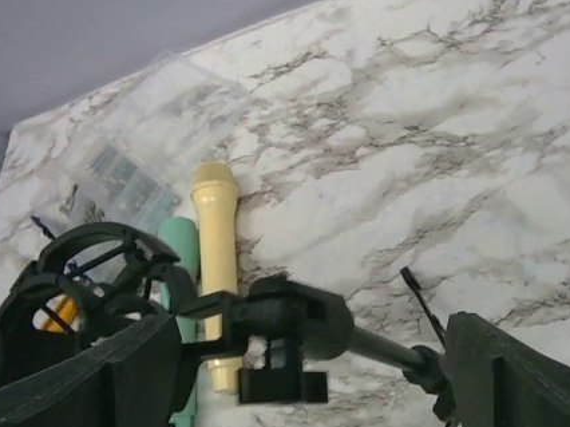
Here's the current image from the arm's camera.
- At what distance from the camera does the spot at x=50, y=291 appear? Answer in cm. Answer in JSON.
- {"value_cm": 20}
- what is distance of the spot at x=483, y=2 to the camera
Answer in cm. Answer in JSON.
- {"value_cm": 50}
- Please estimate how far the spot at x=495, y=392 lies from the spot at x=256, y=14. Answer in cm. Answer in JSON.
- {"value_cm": 64}
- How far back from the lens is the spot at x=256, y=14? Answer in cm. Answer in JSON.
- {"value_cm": 67}
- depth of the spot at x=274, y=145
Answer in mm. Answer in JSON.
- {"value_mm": 577}
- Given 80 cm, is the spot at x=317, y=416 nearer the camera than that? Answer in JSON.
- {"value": true}
